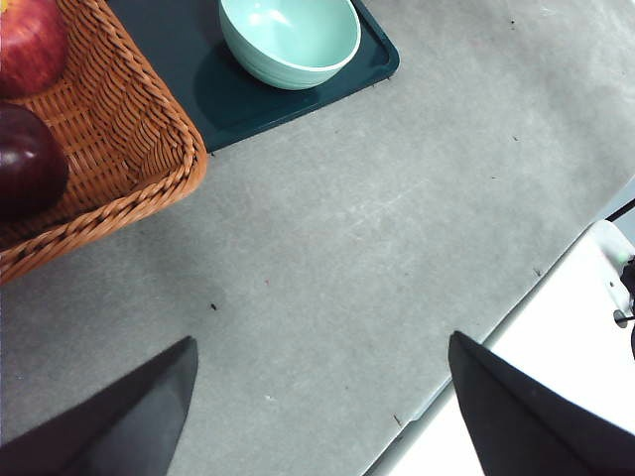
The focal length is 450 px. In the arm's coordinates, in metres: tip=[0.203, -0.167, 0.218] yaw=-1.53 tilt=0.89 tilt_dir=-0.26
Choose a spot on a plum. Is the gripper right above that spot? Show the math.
Plum: pixel (29, 164)
Where the gripper would land: (221, 420)
Gap right in the image: about -0.123 m
Gap up in the image: about 0.116 m
Image right, in the arm's axes = (cos(yaw), sin(yaw)) = (cos(-1.53), sin(-1.53)) = (0.041, -0.999)
Image up, in the arm's axes = (-sin(yaw), cos(yaw)) = (0.999, 0.041)
Move = gap right * image right + gap up * image up = -0.123 * (0.041, -0.999) + 0.116 * (0.999, 0.041) = (0.111, 0.128) m
New position = tip + move = (0.203, -0.167) + (0.111, 0.128) = (0.314, -0.039) m
Distance to move = sqrt(0.111^2 + 0.128^2) = 0.169 m
Lined up (within 0.02 m)? 0.169 >= 0.02, so no
